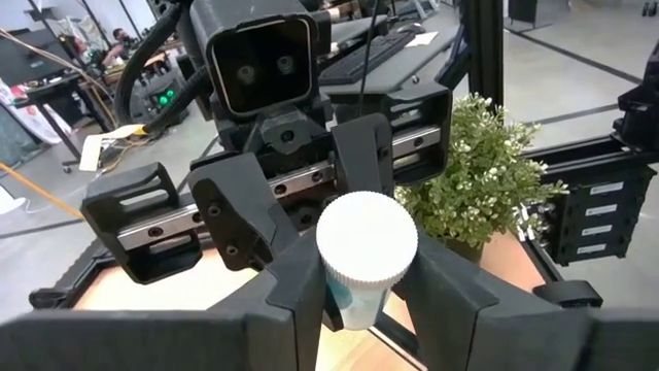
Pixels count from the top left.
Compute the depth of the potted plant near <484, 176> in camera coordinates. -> 296 mm
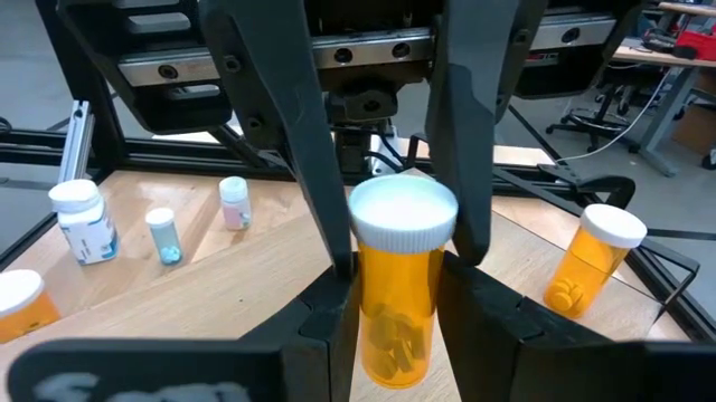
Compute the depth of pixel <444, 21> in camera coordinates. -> 100 mm
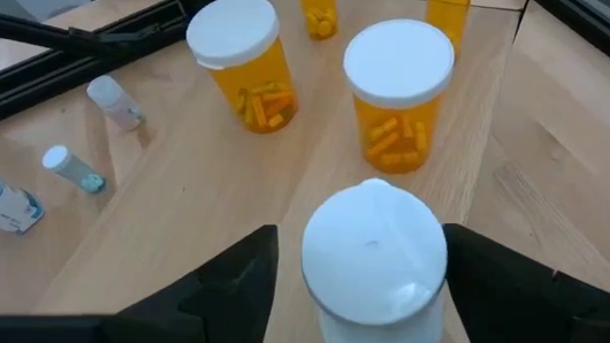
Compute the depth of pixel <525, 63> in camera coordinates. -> 393 mm
